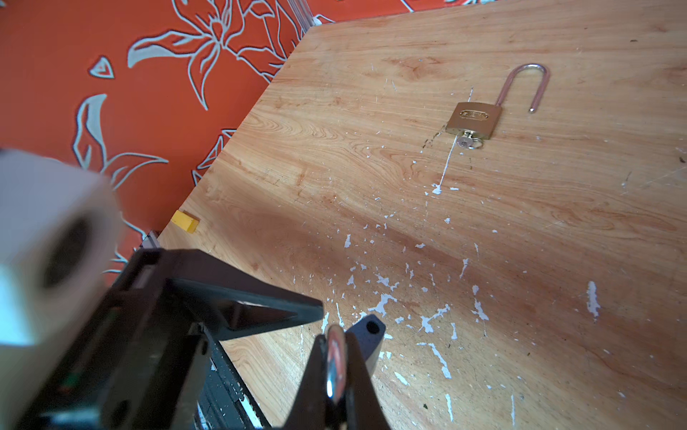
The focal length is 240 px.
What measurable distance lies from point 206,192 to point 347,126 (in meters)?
0.382

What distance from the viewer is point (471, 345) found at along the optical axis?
9.39 inches

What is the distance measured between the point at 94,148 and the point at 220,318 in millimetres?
613

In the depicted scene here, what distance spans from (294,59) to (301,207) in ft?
1.574

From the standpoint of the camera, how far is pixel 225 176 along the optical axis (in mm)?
588

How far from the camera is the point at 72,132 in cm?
48.7

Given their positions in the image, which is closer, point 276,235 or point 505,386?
point 505,386

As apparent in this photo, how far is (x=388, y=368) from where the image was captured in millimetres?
262

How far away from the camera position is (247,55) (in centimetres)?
67.7

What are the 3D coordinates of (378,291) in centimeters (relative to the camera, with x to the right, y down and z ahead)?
(5.4, 9.8, 30.3)

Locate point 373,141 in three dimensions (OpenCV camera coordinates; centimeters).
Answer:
(6.5, -10.7, 41.7)

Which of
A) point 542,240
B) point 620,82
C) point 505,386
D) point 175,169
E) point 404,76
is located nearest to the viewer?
point 505,386

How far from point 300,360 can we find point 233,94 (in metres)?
0.658

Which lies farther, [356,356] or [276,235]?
[276,235]

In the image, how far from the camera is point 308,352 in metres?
0.310

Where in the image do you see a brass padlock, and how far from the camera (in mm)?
(473, 120), 328 mm

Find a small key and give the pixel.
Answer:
(469, 142)

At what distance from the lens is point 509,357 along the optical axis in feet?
0.731

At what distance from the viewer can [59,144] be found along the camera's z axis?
47.9 cm
